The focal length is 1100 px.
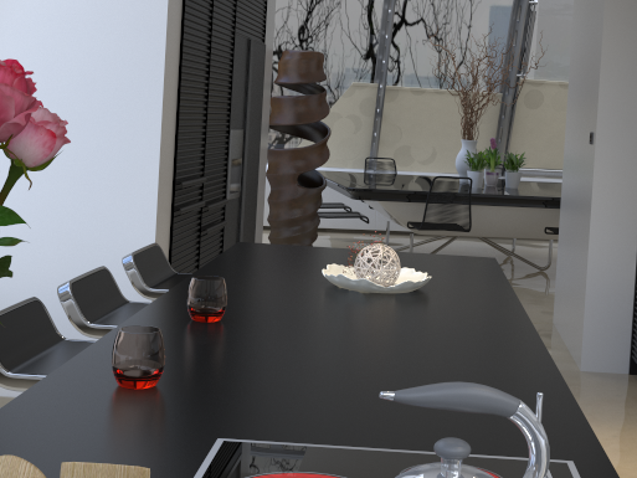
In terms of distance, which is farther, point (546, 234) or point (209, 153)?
point (546, 234)

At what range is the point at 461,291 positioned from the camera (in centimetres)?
340

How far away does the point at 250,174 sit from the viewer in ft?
22.9

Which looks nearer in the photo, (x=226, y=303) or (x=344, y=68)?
(x=226, y=303)

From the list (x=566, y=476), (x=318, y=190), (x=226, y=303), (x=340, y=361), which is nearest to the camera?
(x=566, y=476)

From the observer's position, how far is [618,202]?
6125 millimetres

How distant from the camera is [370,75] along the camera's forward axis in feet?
41.9

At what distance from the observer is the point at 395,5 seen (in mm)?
12154

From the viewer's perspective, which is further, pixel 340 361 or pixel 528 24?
pixel 528 24

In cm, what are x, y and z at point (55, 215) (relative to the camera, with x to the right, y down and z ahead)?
(-114, -11, 489)

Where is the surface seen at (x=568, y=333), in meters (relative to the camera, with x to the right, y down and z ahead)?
(1.56, 0.59, 6.88)

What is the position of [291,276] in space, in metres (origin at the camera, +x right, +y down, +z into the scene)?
(-0.08, 0.12, 3.53)

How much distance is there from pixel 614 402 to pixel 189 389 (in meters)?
3.93

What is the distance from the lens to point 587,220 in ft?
20.5

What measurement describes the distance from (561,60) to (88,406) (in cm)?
1176

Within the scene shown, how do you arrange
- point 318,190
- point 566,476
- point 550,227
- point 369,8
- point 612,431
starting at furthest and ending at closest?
1. point 369,8
2. point 550,227
3. point 318,190
4. point 612,431
5. point 566,476

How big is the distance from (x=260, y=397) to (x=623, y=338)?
4.56 meters

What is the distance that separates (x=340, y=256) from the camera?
4.08 m

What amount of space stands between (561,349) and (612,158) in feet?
4.44

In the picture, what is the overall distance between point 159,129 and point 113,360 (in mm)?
2827

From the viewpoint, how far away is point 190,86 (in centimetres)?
523

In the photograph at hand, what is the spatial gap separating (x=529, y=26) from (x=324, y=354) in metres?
10.7

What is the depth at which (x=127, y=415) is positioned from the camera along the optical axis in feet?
6.25
